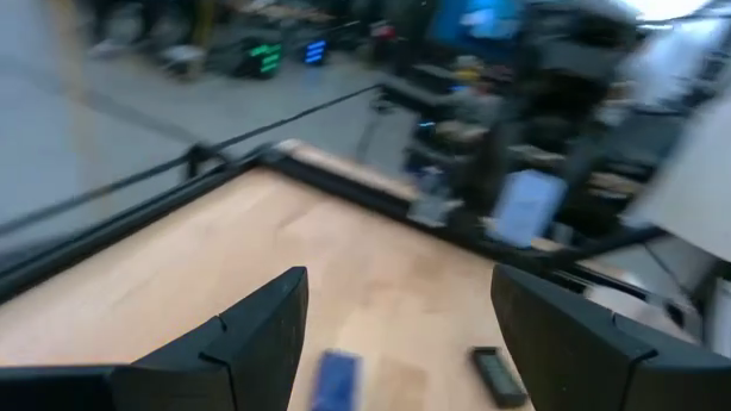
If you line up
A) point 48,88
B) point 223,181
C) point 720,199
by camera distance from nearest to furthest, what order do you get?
point 720,199 → point 223,181 → point 48,88

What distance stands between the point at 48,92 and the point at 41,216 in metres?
1.579

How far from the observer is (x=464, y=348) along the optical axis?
415 mm

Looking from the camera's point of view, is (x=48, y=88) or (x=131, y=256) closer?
(x=131, y=256)

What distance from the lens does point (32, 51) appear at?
3.187 meters

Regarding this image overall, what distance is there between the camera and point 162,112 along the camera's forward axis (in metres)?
2.901

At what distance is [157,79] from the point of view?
3.573 metres

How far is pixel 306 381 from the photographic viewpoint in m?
0.322

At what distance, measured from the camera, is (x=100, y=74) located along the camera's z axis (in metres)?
3.240

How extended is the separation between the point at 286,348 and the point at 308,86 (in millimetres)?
5287

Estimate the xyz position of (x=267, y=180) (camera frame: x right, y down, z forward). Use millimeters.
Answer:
(-159, -40, 625)

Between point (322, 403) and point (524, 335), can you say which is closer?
point (524, 335)

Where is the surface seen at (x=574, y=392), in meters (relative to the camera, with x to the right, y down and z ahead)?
(0.039, 0.035, 0.071)

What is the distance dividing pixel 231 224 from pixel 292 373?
428 millimetres

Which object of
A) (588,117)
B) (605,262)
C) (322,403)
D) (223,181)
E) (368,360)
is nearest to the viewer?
(322,403)

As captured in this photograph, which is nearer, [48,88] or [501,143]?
[501,143]

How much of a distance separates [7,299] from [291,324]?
0.349 m

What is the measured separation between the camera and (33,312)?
0.303 meters

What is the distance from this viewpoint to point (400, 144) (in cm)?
393.7

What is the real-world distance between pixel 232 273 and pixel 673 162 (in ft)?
1.694

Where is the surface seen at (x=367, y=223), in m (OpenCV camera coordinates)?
(0.003, 0.028, 0.599)

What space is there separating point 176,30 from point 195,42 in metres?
0.205

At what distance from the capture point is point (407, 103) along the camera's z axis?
1.054 metres
